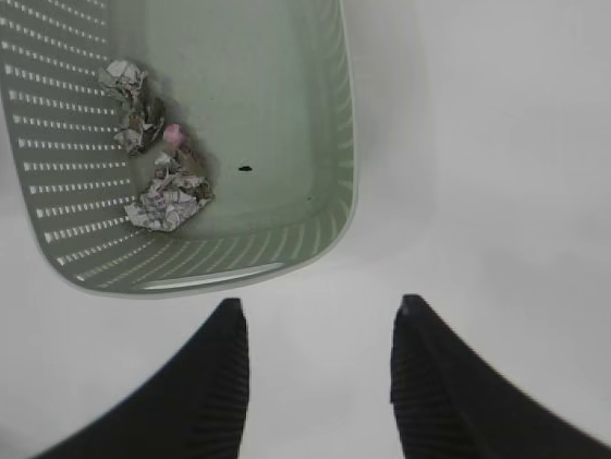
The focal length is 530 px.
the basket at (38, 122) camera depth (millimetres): 266
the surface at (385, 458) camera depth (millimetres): 327
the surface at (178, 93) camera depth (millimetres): 326
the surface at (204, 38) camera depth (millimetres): 322
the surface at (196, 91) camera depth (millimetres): 325
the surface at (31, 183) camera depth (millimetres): 252
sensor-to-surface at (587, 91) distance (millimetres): 294
